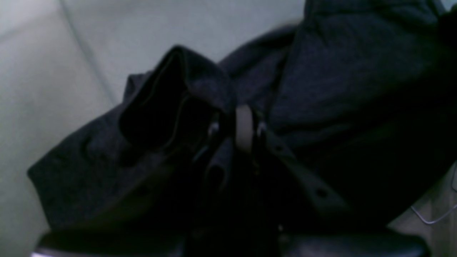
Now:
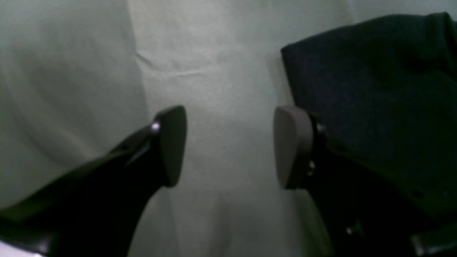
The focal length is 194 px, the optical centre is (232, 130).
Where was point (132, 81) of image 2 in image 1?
out of view
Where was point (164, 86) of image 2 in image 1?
out of view
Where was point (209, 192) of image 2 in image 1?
out of view
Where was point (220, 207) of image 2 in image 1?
out of view
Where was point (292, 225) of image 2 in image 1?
out of view
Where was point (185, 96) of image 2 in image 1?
out of view
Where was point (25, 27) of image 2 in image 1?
out of view
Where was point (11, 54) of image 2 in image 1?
out of view
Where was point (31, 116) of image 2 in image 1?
out of view
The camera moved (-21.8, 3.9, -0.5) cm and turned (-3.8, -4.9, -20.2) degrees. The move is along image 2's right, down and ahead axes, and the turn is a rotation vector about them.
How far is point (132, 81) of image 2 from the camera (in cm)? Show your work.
In image 1: out of view, so can't triangulate
Depth by eye ≈ 21.9 cm
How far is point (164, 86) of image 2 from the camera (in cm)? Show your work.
In image 1: out of view, so can't triangulate
Depth by eye ≈ 21.3 cm
